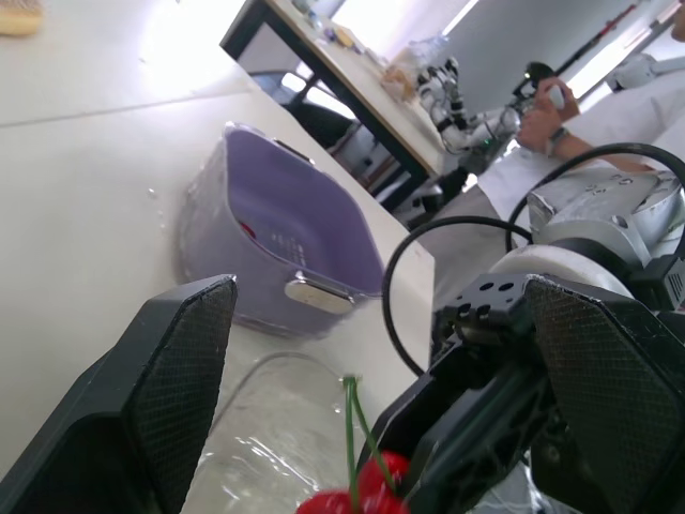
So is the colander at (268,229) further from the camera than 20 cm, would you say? yes
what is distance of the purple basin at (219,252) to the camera around 26.2 cm
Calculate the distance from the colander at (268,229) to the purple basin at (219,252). around 13.2 cm
